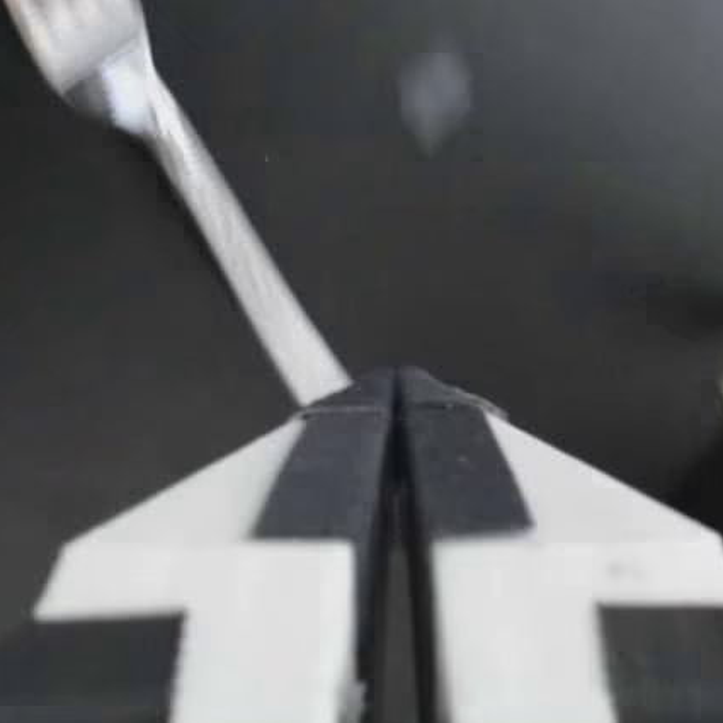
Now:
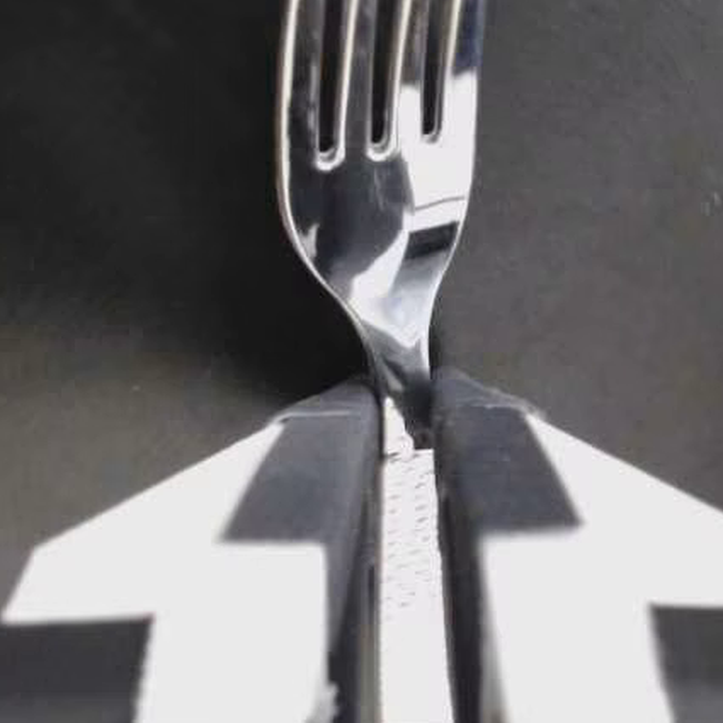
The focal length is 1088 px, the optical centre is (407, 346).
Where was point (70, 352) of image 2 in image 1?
out of view
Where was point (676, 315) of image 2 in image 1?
[307, 61]
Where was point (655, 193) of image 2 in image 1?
out of view
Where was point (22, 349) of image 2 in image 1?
out of view
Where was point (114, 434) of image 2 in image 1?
out of view
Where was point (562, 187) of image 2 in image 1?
out of view
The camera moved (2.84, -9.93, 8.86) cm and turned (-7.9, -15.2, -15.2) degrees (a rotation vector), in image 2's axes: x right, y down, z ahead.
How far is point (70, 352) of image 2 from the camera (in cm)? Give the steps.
In image 1: out of view, so can't triangulate
Depth by eye ≈ 14.2 cm
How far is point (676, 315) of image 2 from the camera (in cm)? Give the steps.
In image 1: (307, 61)
Lens distortion: small
Corrected for the turn = (307, 61) rotated by (7.9, 15.2, 15.2) degrees = (703, -91)
Disparity in y = -91 - 315 = -406 px
Pixels from centre = -91 - 346 = -437 px
Depth = (focal length · move down - pixels from centre · move ahead) / disparity = (1088 · (-9.93) - (-437) · 8.86) / (-406) = (-10803.84 - (-3871.82)) / (-406) = -6932.02 / (-406) = 17.1 cm
